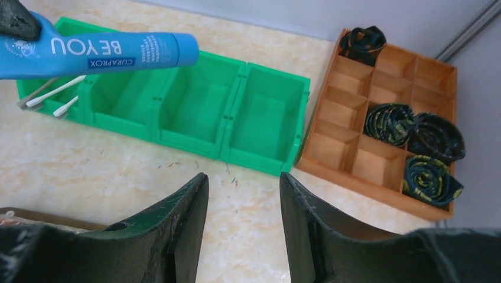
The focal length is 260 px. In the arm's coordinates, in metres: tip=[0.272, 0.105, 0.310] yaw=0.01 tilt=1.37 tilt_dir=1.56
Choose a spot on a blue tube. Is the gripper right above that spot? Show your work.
Blue tube: at (103, 52)
Where the gripper would land: (231, 243)
Error right in the picture: about -0.098 m
Error up in the picture: about 0.085 m
Picture right, in the arm's axes = (cos(yaw), sin(yaw)) = (cos(0.01), sin(0.01)) = (1.000, 0.010)
Picture up, in the arm's axes = (-sin(yaw), cos(yaw)) = (-0.010, 1.000)
Move = error right * picture right + error up * picture up = -0.098 * (1.000, 0.010) + 0.085 * (-0.010, 1.000) = (-0.099, 0.084) m
Goal = tip + move = (0.272, 0.105) + (-0.099, 0.084) = (0.173, 0.189) m
Length of the move = sqrt((-0.099)^2 + 0.084^2) = 0.130 m
Lined up (within 0.02 m)? 0.130 >= 0.02, so no
